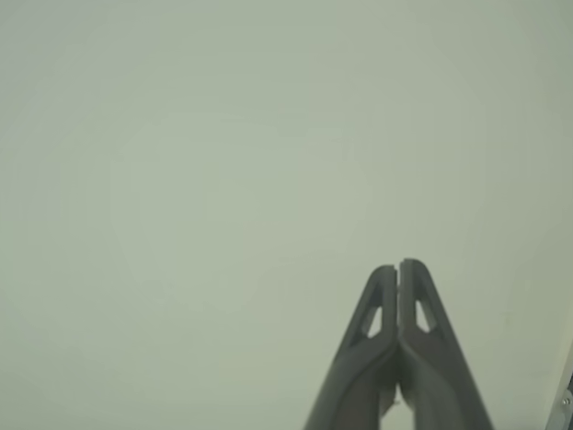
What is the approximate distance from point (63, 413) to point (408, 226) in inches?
28.51

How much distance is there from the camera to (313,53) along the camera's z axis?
62.2cm

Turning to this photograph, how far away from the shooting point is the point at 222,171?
2.301 ft

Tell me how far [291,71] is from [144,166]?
0.820ft

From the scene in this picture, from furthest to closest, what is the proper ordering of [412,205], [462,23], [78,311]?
[78,311]
[412,205]
[462,23]

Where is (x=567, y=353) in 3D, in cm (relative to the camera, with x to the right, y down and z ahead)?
(54.7, 27.4, 78.6)

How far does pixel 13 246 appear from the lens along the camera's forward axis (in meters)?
0.778

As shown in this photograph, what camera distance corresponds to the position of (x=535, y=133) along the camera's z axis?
0.632 metres

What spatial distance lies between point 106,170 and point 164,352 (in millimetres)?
331

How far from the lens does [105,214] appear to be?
745mm

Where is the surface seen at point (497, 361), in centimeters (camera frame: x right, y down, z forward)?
(40.6, 28.9, 81.2)

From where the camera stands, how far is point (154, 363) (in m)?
0.858

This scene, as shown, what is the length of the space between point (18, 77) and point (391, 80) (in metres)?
0.481

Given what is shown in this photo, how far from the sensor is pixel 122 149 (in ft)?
2.297

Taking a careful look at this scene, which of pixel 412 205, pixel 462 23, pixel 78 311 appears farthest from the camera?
pixel 78 311

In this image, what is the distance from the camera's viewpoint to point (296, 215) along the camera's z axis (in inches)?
28.36

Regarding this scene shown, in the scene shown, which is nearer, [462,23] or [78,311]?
[462,23]

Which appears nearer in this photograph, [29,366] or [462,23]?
[462,23]

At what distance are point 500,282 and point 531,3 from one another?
0.448 metres

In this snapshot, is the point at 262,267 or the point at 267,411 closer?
the point at 262,267

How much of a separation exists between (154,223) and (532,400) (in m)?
0.808

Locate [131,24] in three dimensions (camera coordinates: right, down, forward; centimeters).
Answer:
(-18.8, -23.7, 63.0)

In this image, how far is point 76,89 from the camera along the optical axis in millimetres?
670
